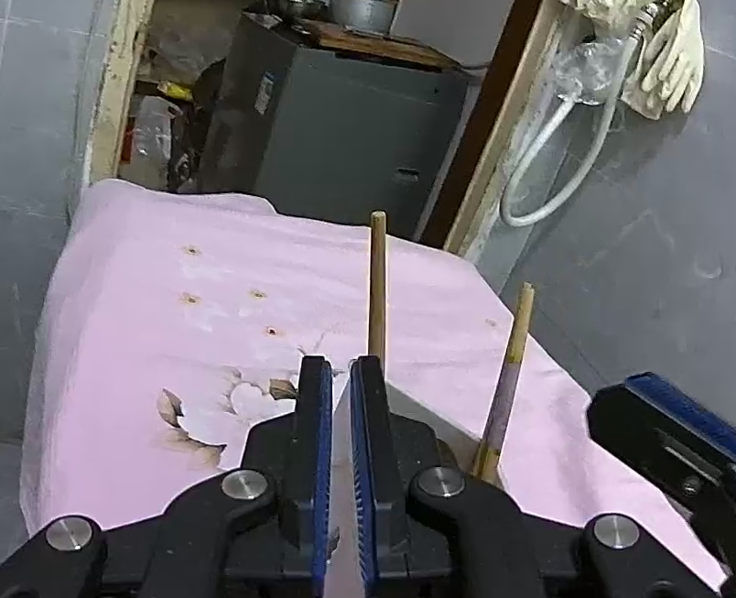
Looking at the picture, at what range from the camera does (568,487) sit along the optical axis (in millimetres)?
427

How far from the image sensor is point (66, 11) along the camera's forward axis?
0.619 m

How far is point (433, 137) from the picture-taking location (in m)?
1.391

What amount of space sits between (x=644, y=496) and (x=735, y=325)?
0.432m

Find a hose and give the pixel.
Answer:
(616, 108)

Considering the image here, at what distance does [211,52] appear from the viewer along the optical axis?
6.035 feet

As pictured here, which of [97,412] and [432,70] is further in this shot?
[432,70]

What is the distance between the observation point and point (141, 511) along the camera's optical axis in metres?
0.288

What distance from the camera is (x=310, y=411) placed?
102 millimetres

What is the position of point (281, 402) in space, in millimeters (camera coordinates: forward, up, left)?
(406, -76, 62)

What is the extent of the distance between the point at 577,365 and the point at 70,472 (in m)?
0.914

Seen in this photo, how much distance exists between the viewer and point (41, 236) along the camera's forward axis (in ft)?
2.604

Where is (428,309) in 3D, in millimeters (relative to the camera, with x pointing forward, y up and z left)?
(598, -11, -64)

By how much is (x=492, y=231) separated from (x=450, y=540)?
1082 millimetres

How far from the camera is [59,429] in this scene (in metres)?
0.306

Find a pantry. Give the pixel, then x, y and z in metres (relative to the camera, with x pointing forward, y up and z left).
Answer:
(348, 5), at (1.390, 0.797, 0.048)

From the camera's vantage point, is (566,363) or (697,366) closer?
(697,366)

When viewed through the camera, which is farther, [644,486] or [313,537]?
[644,486]

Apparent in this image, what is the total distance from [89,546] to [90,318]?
363mm
